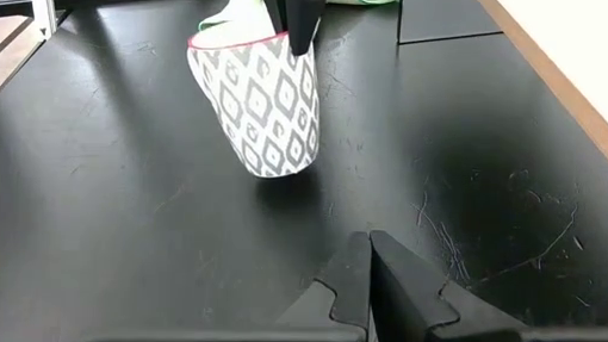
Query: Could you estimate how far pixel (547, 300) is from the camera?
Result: Around 0.228 metres.
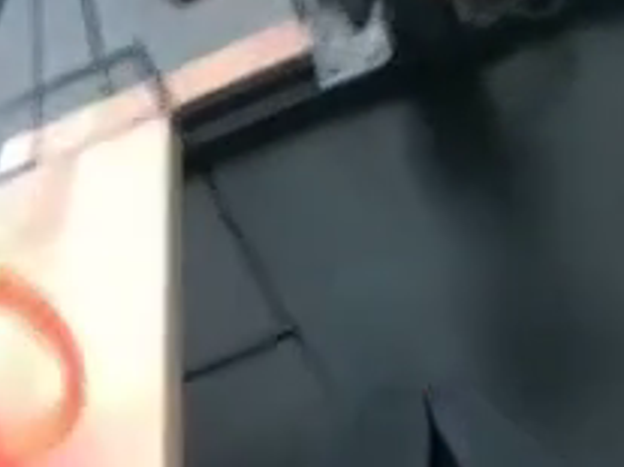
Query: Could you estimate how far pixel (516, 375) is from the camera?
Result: Around 0.457 metres.
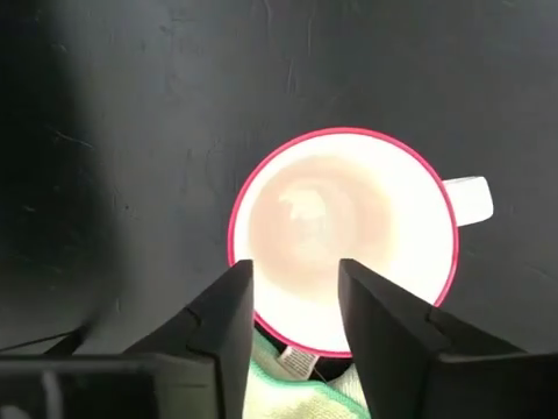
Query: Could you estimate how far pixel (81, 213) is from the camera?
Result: Around 0.233 metres.
